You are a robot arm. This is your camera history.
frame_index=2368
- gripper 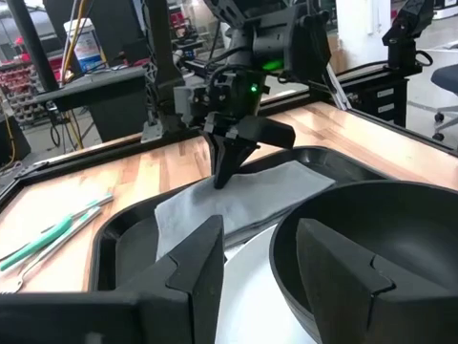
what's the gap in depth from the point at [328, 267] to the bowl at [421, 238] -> Approx. 16.0 cm.
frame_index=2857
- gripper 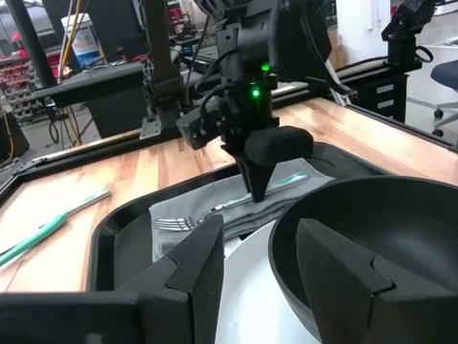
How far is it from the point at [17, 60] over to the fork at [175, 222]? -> Approx. 457.8 cm.
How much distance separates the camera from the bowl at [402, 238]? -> Approx. 24.4 cm.
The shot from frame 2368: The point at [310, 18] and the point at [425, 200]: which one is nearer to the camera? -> The point at [425, 200].
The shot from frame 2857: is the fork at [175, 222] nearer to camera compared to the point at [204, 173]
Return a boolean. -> True
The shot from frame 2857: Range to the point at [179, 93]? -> Approx. 68.6 cm.
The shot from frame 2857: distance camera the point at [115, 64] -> Approx. 116.0 cm.
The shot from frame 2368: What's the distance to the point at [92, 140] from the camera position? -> Approx. 296.2 cm.
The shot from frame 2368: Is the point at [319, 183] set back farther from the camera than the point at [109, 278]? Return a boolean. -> True
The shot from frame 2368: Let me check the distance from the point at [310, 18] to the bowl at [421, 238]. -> Approx. 23.2 cm.
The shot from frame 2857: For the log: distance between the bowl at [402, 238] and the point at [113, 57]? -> Approx. 130.9 cm.
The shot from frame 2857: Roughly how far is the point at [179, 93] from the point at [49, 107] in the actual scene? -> Approx. 63.1 cm.
